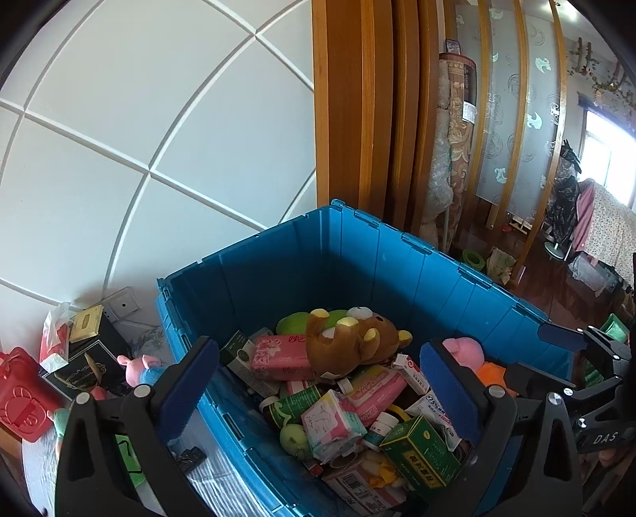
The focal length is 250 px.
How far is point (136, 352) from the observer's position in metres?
0.547

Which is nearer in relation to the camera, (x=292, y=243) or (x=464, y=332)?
(x=464, y=332)

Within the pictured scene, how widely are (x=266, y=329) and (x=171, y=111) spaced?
1.825ft

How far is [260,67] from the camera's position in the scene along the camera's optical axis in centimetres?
44.1

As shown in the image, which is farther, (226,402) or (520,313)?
(520,313)

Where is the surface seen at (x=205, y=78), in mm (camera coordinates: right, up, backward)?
(-255, 435, -386)

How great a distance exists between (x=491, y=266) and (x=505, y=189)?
432mm

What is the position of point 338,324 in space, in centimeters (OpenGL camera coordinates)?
(3.0, -7.9, -34.5)

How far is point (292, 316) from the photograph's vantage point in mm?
557

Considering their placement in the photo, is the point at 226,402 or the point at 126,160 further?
the point at 126,160

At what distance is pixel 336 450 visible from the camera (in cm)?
25.9

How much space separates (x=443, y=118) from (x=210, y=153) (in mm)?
911

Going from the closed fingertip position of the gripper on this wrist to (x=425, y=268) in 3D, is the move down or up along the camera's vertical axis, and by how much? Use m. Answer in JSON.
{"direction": "up", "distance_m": 0.037}

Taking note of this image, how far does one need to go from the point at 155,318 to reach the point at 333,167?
67.9cm

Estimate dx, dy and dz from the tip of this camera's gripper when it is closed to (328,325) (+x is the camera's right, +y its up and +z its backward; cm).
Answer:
(2.0, -6.7, -30.6)

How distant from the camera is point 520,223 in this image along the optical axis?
2.422m

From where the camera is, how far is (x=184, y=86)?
14.54 inches

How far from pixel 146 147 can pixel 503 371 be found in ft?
2.732

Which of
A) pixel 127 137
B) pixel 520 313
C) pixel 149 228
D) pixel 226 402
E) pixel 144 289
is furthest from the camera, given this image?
pixel 144 289

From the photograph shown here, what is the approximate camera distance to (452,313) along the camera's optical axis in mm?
384

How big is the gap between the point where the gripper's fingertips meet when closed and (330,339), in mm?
243

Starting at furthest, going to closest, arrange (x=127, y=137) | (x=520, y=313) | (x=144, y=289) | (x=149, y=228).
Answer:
1. (x=144, y=289)
2. (x=149, y=228)
3. (x=127, y=137)
4. (x=520, y=313)

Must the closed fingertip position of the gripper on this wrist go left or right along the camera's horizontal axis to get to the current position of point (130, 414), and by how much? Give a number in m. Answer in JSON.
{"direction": "left", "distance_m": 0.060}

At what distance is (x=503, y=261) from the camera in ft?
3.594

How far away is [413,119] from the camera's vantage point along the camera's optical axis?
636 mm

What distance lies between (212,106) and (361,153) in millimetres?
426

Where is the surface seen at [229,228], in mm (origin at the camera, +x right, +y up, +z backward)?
(-244, 115, -646)
